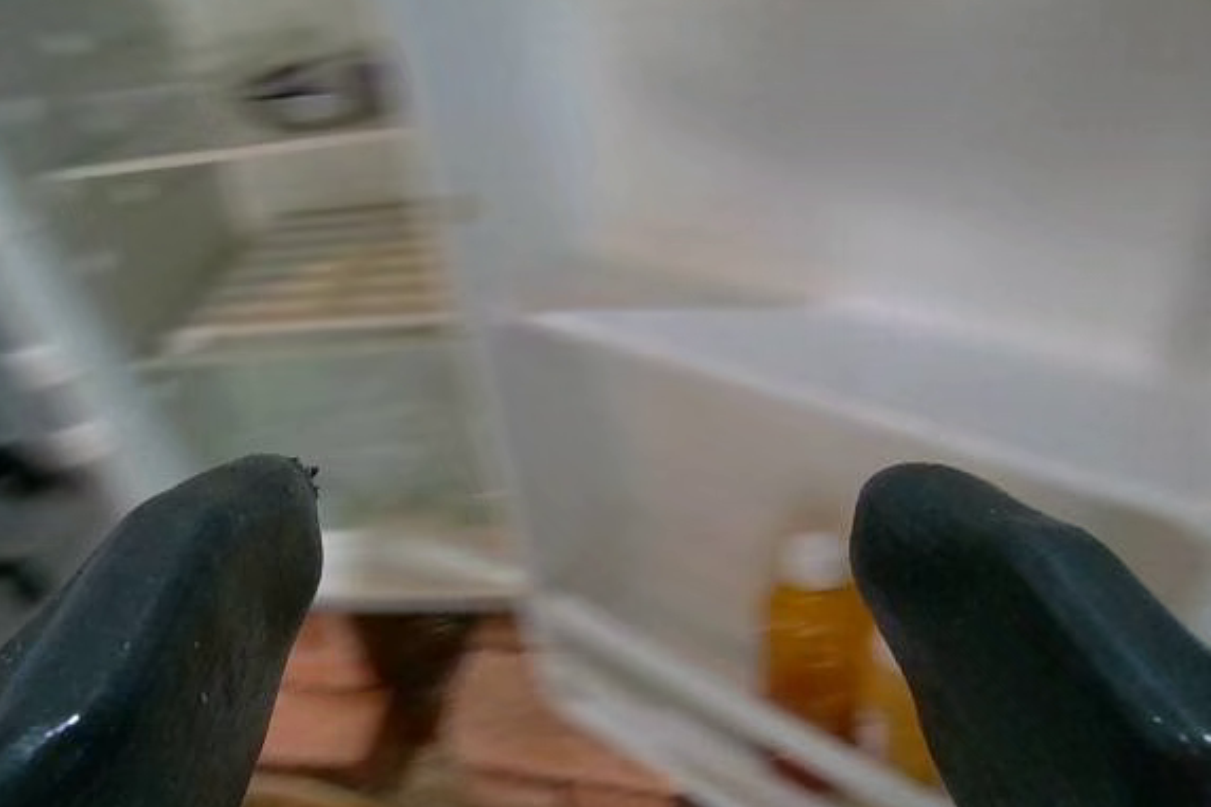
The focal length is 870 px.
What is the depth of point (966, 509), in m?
0.083
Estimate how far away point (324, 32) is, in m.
0.838
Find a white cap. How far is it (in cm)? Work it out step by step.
Pixel: (814, 560)
Endpoints: (812, 532), (812, 589)
Size in the image = 589 − 532 = 57 px
Real size ≈ 3.0 cm
Depth = focal length × real size / size in the image = 870 × 3.0 / 57 = 45.8 cm
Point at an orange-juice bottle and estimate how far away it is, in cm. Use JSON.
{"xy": [818, 623], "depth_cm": 46.5}
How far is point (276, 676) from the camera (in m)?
0.093
